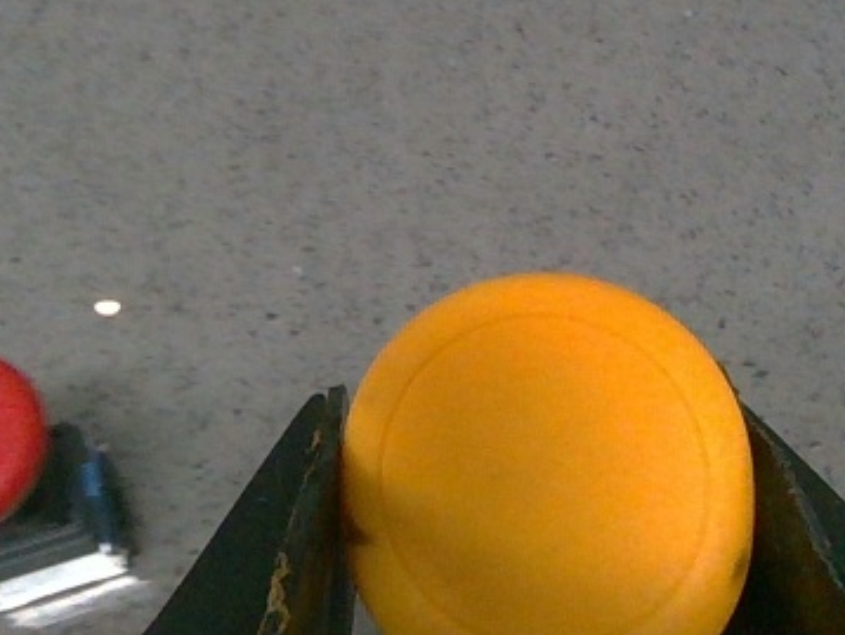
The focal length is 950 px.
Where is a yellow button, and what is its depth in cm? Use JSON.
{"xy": [551, 468], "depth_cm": 8.1}
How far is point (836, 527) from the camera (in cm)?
7.5
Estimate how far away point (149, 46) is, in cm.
33.5
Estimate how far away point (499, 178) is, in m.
0.30
